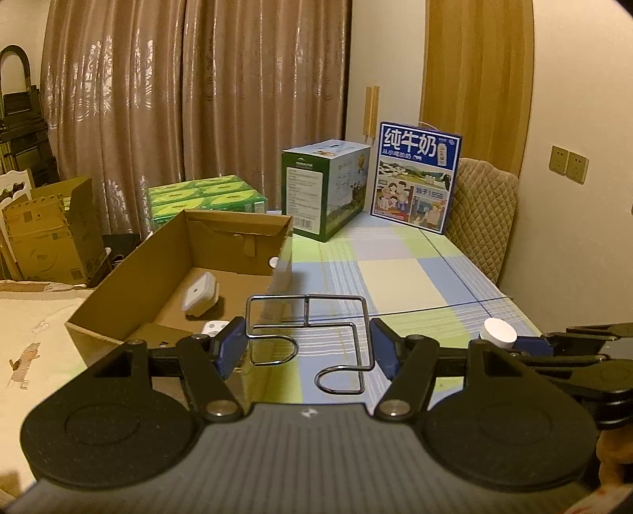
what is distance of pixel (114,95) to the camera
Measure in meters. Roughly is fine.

1.2 meters

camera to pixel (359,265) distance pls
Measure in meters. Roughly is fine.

0.6 meters

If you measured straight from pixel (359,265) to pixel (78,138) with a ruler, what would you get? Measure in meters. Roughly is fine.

1.8 meters

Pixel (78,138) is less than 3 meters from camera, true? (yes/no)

yes

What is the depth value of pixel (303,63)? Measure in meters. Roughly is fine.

1.3 meters

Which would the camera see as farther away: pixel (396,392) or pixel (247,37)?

pixel (247,37)

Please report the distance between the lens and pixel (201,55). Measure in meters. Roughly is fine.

1.2 meters

